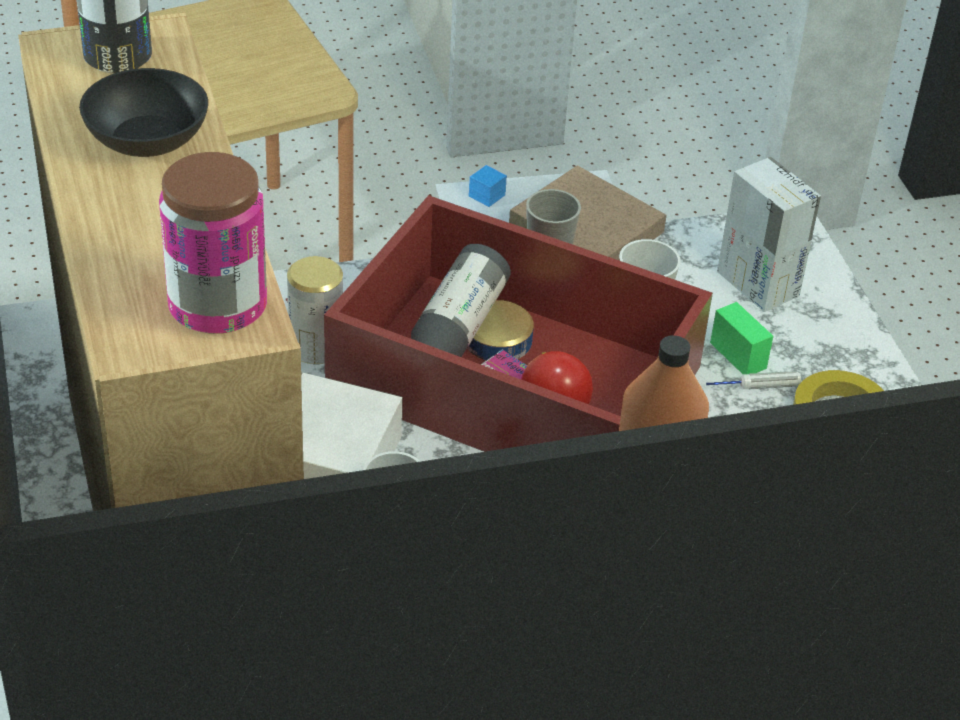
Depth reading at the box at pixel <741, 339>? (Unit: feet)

7.4 feet

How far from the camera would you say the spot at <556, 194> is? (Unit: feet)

7.7 feet

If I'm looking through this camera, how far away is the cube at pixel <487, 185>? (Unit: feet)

8.1 feet

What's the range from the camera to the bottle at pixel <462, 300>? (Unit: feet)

7.3 feet

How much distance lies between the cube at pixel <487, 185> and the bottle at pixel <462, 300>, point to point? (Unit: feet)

1.0 feet

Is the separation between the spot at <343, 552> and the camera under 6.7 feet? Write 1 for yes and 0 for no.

1

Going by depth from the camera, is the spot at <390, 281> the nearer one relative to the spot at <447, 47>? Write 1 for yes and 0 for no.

1

